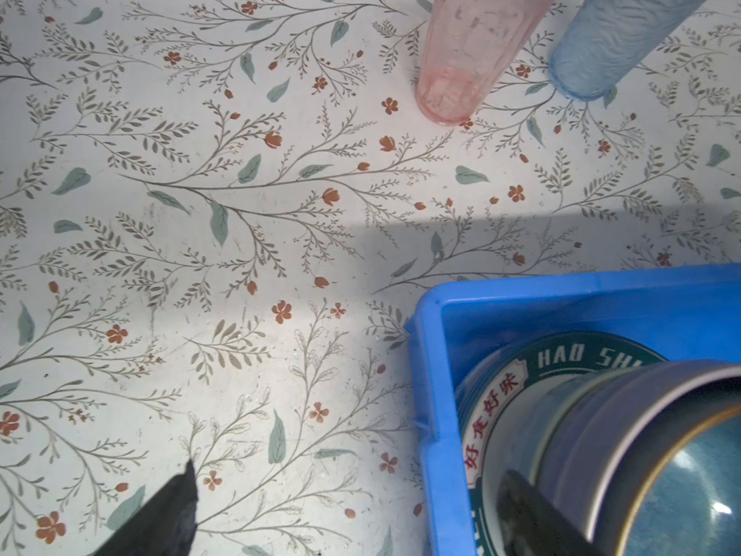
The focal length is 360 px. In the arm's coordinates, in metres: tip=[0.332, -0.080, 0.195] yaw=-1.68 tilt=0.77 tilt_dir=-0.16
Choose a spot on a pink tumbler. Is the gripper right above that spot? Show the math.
Pink tumbler: pixel (492, 8)
Where the gripper would land: (327, 438)
Offset right in the picture ~ 0.101 m
Offset up in the picture ~ 0.251 m
Picture right, in the arm's axes = (cos(yaw), sin(yaw)) = (cos(-1.68), sin(-1.68)) = (-0.109, -0.994)
Picture up, in the arm's axes = (-sin(yaw), cos(yaw)) = (0.994, -0.109)
Move = offset right * picture right + offset up * picture up = 0.101 * (-0.109, -0.994) + 0.251 * (0.994, -0.109) = (0.238, -0.128) m
Target = tip + move = (0.332, -0.080) + (0.238, -0.128) = (0.570, -0.208) m
Length of the move = sqrt(0.238**2 + (-0.128)**2) = 0.270 m
Lined up (within 0.02 m)? 0.270 >= 0.02, so no
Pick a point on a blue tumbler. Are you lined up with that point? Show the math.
Blue tumbler: pixel (636, 6)
Where the gripper would land: (327, 438)
Offset right in the picture ~ 0.233 m
Offset up in the picture ~ 0.295 m
Picture right, in the arm's axes = (cos(yaw), sin(yaw)) = (cos(-1.68), sin(-1.68)) = (-0.109, -0.994)
Picture up, in the arm's axes = (-sin(yaw), cos(yaw)) = (0.994, -0.109)
Move = offset right * picture right + offset up * picture up = 0.233 * (-0.109, -0.994) + 0.295 * (0.994, -0.109) = (0.268, -0.264) m
Target = tip + move = (0.332, -0.080) + (0.268, -0.264) = (0.600, -0.344) m
Length of the move = sqrt(0.268**2 + (-0.264)**2) = 0.376 m
Lined up (within 0.02 m)? 0.376 >= 0.02, so no
